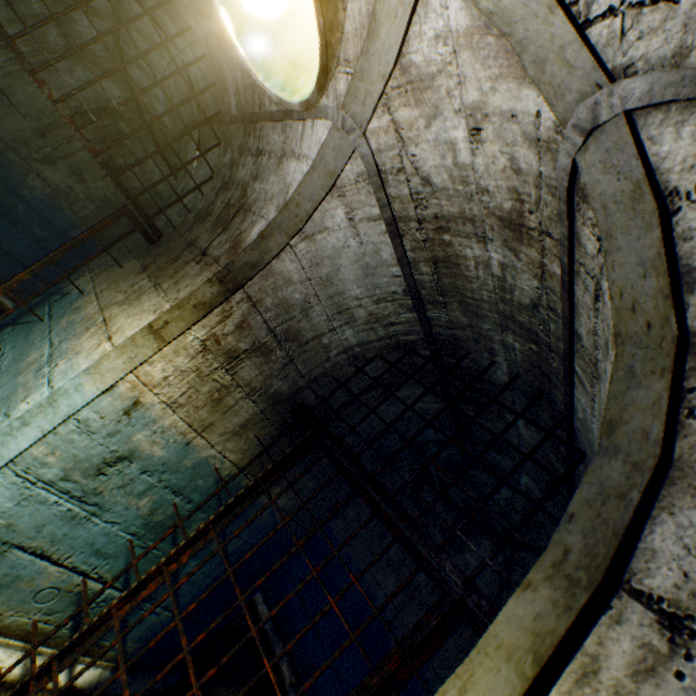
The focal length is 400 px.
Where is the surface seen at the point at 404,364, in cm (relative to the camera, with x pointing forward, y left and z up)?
(259, -36, -10)

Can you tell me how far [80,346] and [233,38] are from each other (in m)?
1.70

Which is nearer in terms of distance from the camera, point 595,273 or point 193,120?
point 595,273

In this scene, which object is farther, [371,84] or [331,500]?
[331,500]

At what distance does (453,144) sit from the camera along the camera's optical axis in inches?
55.1

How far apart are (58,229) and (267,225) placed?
4.89 meters

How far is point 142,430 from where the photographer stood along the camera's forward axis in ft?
6.61

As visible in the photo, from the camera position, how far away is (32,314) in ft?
8.89

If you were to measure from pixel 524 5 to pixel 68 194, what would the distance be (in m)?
5.90

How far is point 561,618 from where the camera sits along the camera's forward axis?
2.10 ft

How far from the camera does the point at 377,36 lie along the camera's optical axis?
1287 mm

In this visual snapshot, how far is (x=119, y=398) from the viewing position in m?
1.88

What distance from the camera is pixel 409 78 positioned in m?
1.33

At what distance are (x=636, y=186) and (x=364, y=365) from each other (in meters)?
1.81

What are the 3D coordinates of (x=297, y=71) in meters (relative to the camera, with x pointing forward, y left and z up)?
(1.02, 0.13, 0.73)

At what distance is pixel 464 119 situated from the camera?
130 centimetres

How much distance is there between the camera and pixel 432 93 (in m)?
1.31

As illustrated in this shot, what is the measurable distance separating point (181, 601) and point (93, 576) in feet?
2.37

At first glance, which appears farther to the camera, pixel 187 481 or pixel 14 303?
pixel 14 303

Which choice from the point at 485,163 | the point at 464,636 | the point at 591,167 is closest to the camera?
the point at 591,167

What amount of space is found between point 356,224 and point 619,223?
3.93ft

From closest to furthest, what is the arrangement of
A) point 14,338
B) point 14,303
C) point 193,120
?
point 14,338 < point 193,120 < point 14,303

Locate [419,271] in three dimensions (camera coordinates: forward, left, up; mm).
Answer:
(1993, -354, 386)
